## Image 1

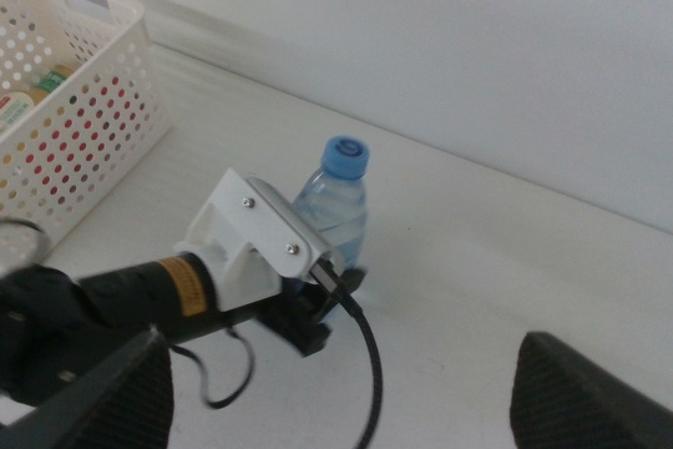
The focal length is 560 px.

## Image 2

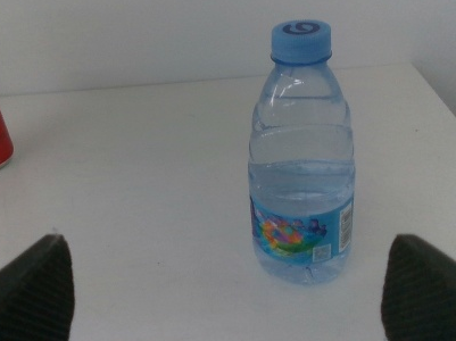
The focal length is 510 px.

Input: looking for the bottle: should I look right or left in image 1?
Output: left
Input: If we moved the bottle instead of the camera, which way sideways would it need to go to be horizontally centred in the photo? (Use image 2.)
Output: left
